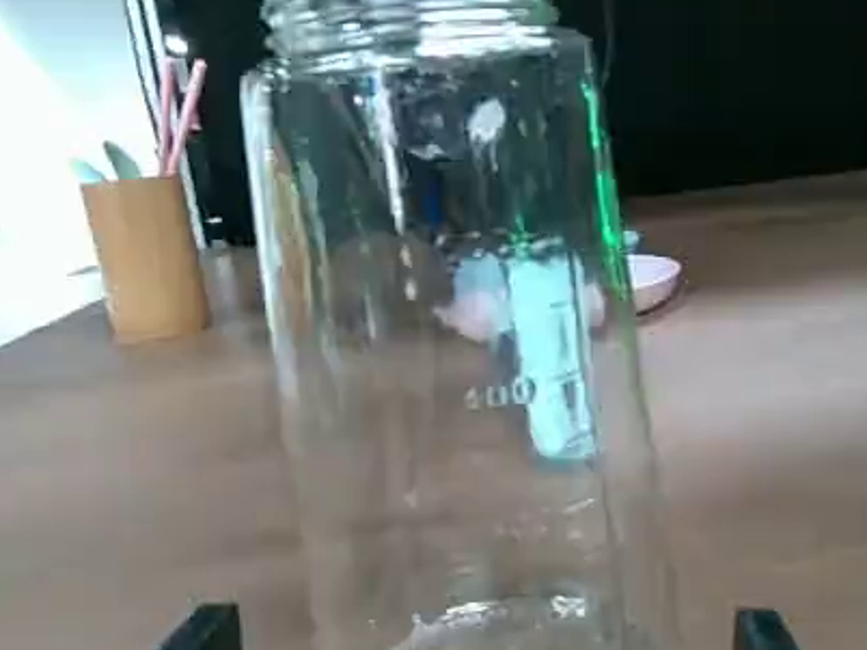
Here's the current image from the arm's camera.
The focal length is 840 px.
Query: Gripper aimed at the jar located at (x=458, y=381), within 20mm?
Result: no
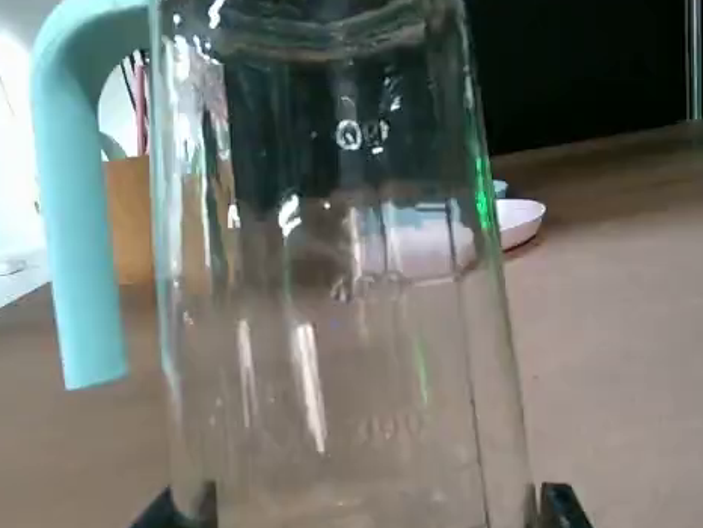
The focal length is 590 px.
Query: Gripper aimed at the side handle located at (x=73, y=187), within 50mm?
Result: no
